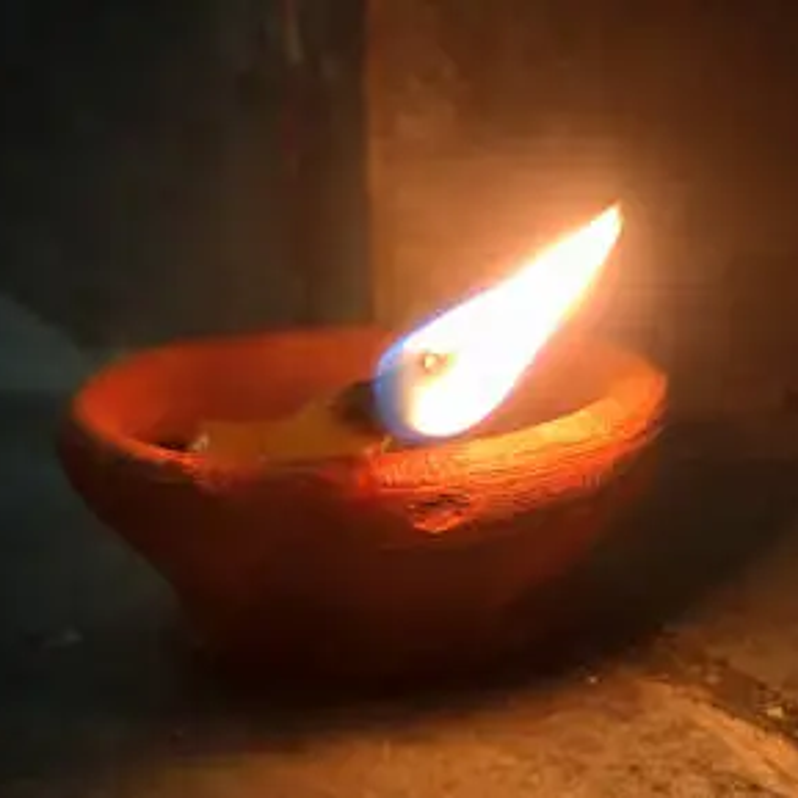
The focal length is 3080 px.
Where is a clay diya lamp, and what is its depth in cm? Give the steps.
Location: (374, 501)
Edge pixels: (103, 517), (655, 434)
Apparent size = √((655 - 103)² + (517 - 434)²) = 558 px
True size ≈ 7.0 cm
Distance from the camera = focal length × true size / apparent size = 3080 × 7.0 / 558 = 38.6 cm
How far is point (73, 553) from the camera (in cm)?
45.1
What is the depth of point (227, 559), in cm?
37.9
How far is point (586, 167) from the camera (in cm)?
48.3
